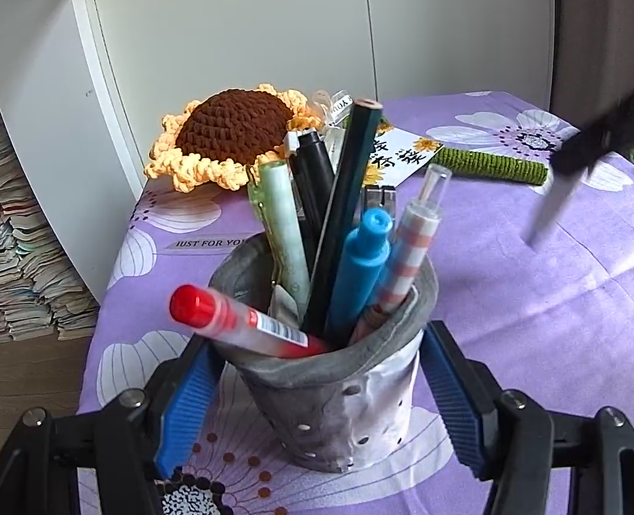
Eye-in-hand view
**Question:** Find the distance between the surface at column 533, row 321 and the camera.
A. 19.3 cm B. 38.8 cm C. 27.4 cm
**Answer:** A

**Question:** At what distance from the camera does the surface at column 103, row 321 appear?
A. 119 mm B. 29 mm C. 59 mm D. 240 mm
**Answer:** D

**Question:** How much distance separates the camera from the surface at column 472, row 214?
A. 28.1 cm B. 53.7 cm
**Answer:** A

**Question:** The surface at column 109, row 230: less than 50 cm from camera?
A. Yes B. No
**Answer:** B

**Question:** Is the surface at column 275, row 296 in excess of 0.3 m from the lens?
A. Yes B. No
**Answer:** B

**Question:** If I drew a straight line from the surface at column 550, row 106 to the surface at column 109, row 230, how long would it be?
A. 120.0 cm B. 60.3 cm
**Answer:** A

